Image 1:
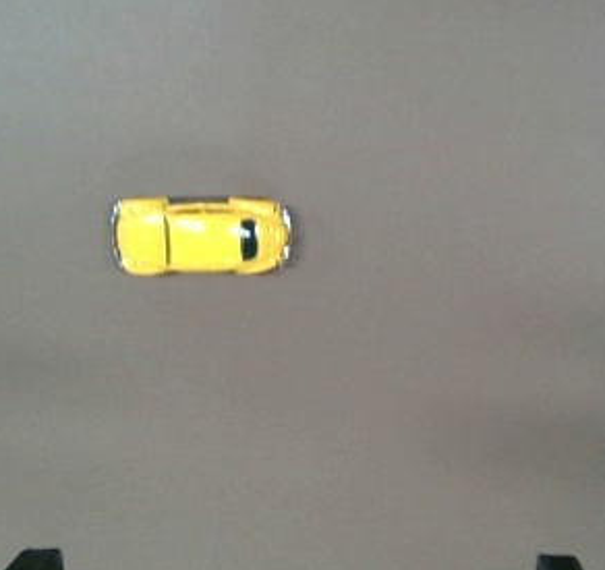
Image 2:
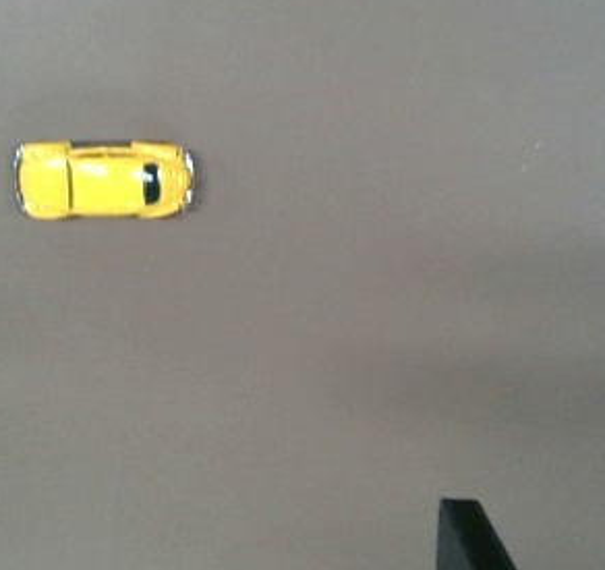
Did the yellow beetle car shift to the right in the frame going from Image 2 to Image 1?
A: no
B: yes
B: yes

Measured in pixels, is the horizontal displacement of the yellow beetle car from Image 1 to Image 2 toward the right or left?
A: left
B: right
A: left

